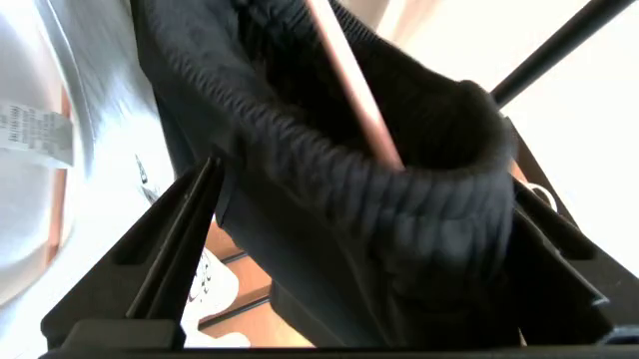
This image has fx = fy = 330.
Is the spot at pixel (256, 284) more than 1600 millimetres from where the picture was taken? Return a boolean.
False
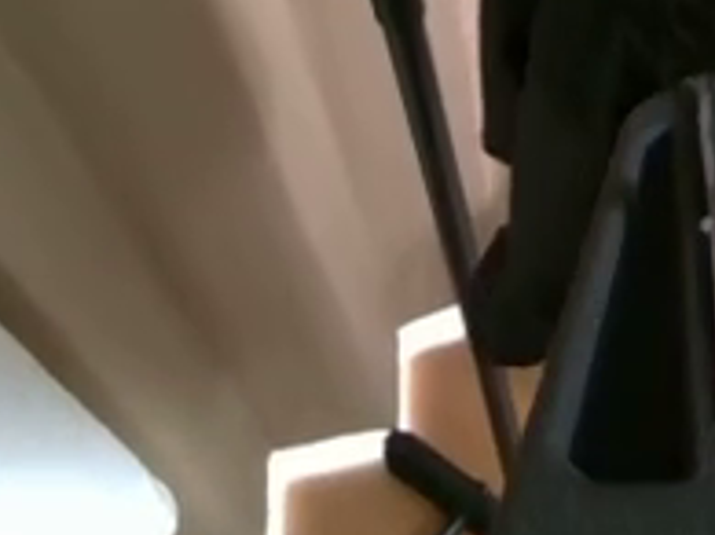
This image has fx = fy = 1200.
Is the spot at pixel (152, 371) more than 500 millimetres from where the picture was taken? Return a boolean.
True
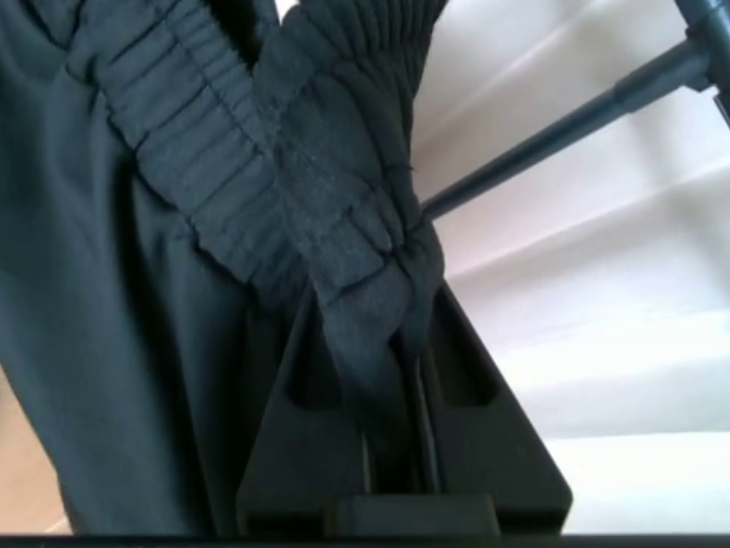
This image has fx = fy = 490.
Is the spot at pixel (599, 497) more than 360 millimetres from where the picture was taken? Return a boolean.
True
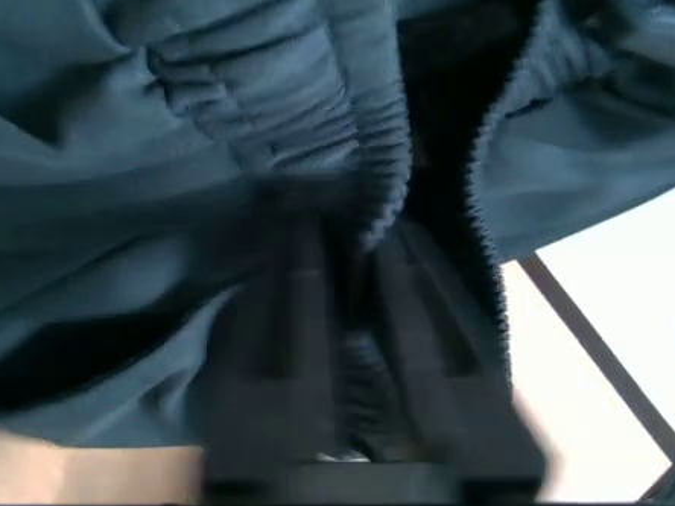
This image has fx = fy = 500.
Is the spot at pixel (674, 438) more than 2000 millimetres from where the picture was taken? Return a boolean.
False
